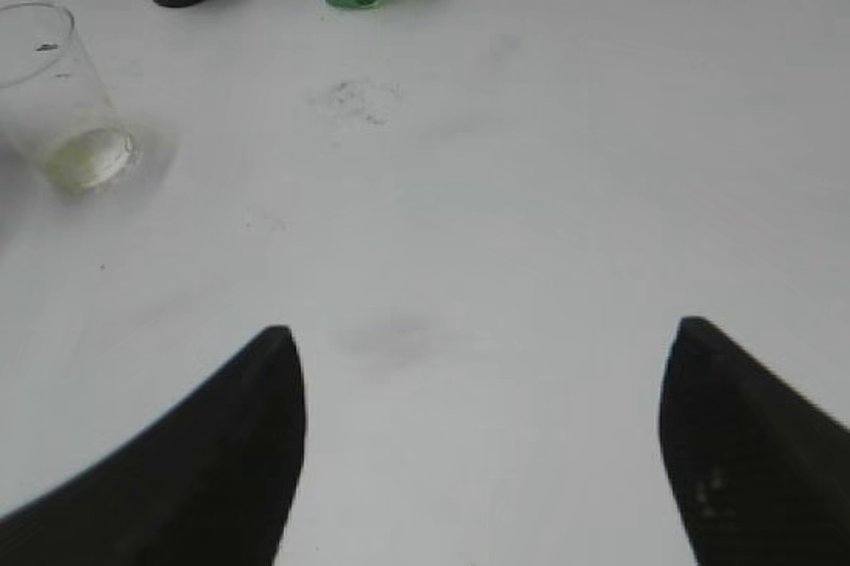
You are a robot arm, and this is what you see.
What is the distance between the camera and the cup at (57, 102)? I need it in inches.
Roughly 16.2 inches.

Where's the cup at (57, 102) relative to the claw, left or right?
Left.

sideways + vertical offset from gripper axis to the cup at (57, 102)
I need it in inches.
Left 8.8 inches and down 1.4 inches.

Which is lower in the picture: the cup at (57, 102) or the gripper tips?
The gripper tips.

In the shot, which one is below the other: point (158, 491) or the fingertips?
Point (158, 491).

